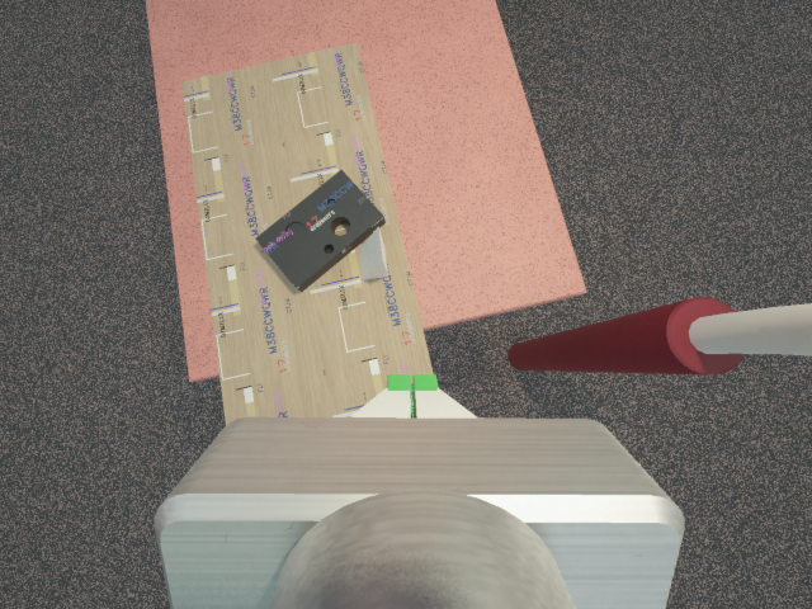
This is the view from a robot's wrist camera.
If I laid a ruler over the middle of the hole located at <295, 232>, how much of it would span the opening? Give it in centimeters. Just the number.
2.8
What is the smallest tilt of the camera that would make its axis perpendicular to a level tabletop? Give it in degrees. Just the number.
10
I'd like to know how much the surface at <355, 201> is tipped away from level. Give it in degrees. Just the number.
0
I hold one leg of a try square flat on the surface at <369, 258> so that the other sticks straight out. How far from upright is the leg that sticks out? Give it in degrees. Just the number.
63
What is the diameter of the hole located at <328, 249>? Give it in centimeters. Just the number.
1.3
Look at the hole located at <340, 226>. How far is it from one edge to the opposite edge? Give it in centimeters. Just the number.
2.5
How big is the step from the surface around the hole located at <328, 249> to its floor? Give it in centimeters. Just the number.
1.3
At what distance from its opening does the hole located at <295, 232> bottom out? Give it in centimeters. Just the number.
0.4
